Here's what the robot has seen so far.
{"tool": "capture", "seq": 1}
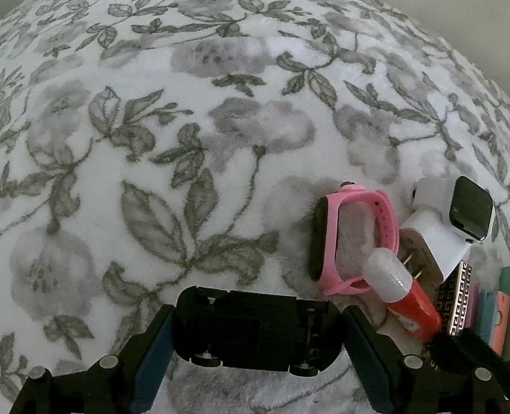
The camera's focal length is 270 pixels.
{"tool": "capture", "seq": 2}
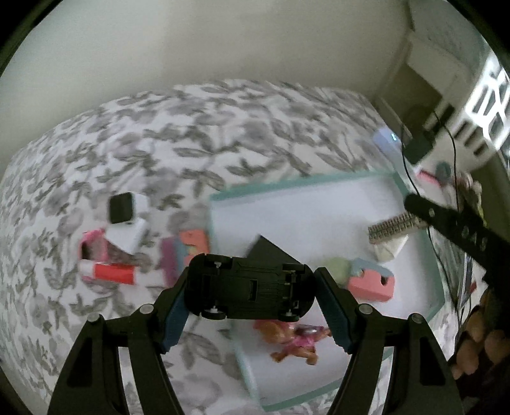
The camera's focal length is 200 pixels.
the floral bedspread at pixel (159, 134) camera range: 26.7 centimetres
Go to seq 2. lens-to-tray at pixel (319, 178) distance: 22.3 centimetres
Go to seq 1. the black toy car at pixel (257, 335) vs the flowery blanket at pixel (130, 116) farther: the flowery blanket
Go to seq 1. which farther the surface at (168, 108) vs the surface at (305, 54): the surface at (305, 54)
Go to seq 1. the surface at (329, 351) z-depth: 9.9 centimetres
